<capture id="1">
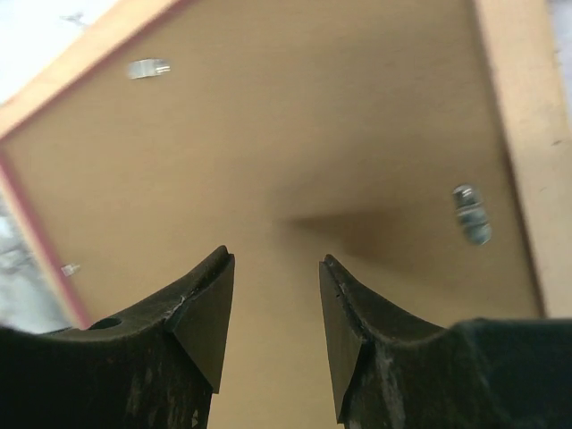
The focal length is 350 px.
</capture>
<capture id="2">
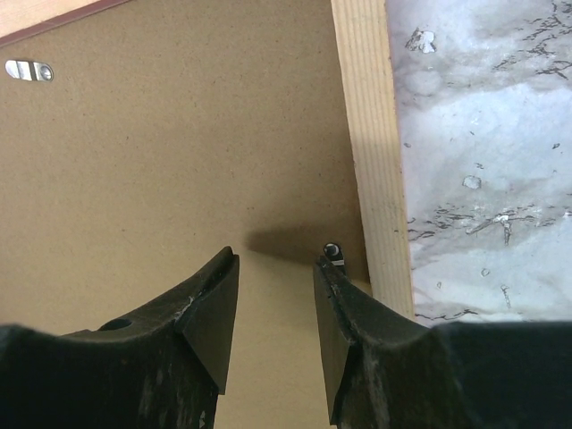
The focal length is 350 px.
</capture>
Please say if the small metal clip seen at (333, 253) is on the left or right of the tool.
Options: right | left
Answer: right
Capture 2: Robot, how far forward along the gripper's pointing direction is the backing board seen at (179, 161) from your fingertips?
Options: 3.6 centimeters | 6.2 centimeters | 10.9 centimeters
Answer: 3.6 centimeters
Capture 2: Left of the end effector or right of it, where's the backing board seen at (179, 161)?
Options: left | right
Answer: left
